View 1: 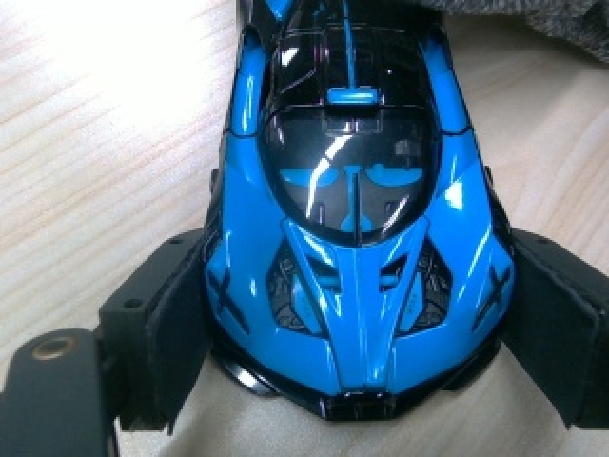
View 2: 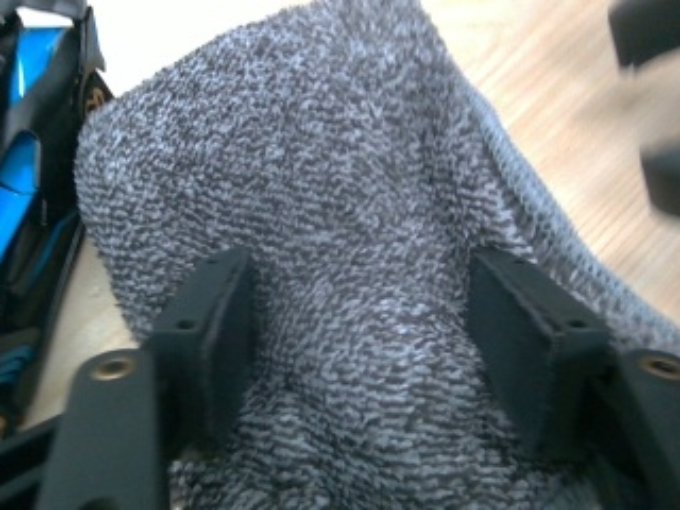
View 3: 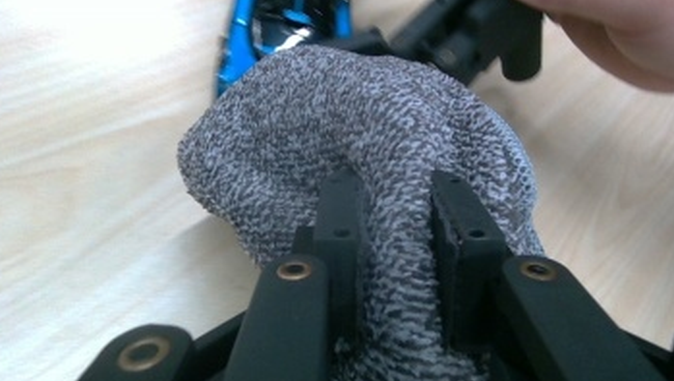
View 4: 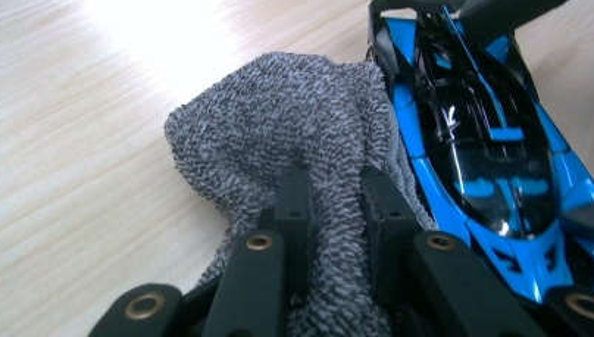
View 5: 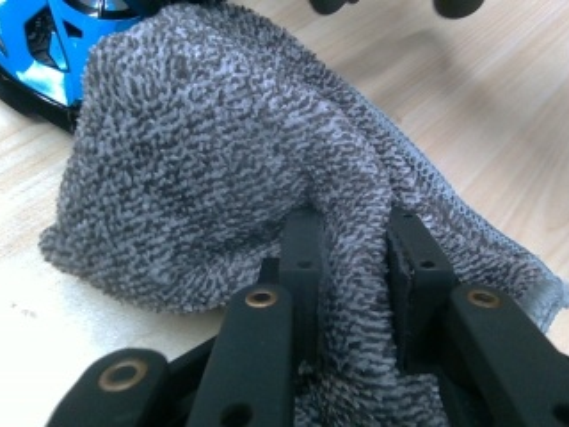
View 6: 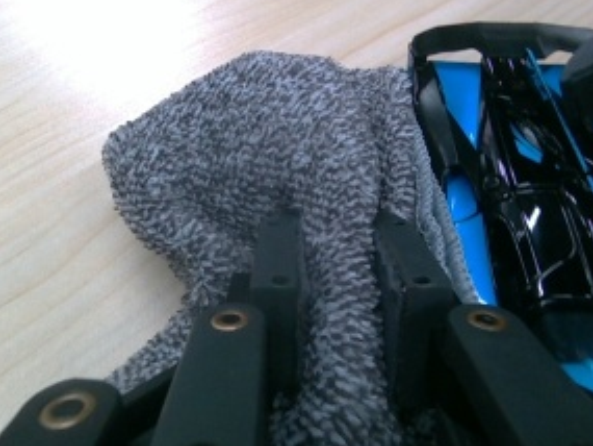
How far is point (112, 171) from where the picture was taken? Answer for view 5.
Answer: 8.3cm
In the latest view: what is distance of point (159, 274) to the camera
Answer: 12.5cm
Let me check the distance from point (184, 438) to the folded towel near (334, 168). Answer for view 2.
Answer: 5.7cm
